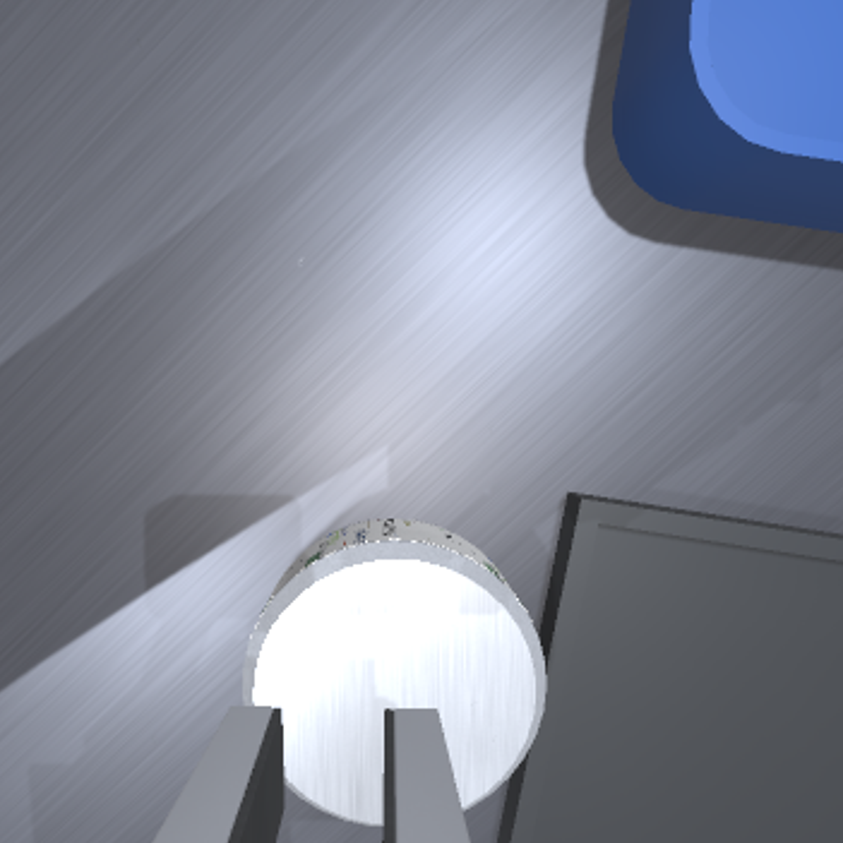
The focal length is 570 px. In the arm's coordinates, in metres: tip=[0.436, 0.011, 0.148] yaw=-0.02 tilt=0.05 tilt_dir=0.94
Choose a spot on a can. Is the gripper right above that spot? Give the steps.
Can: pixel (395, 652)
Going straight down, the gripper lands at: (347, 640)
Offset right in the picture ≈ 0.012 m
Offset up in the picture ≈ -0.003 m
Picture right, in the arm's axes = (cos(yaw), sin(yaw)) = (cos(-0.02), sin(-0.02)) = (1.000, -0.020)
Picture up, in the arm's axes = (-sin(yaw), cos(yaw)) = (0.020, 1.000)
Move = offset right × picture right + offset up × picture up = 0.012 × (1.000, -0.020) + (-0.003) × (0.020, 1.000) = (0.012, -0.003) m
New position = tip + move = (0.436, 0.011) + (0.012, -0.003) = (0.448, 0.008) m
Length of the move = √(0.012² + (-0.003)²) = 0.012 m
Lined up (within 0.02 m)? 0.012 < 0.02, so yes
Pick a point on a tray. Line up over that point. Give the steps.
Tray: pixel (793, 750)
Going straight down, the gripper lands at: (347, 640)
Offset right in the picture ≈ 0.149 m
Offset up in the picture ≈ -0.054 m
Picture right, in the arm's axes = (cos(yaw), sin(yaw)) = (cos(-0.02), sin(-0.02)) = (1.000, -0.020)
Picture up, in the arm's axes = (-sin(yaw), cos(yaw)) = (0.020, 1.000)
Move = offset right × picture right + offset up × picture up = 0.149 × (1.000, -0.020) + (-0.054) × (0.020, 1.000) = (0.148, -0.057) m
New position = tip + move = (0.436, 0.011) + (0.148, -0.057) = (0.584, -0.046) m
Length of the move = √(0.148² + (-0.057)²) = 0.159 m
Lined up before the move (within 0.02 m)? 0.159 ≥ 0.02, so no
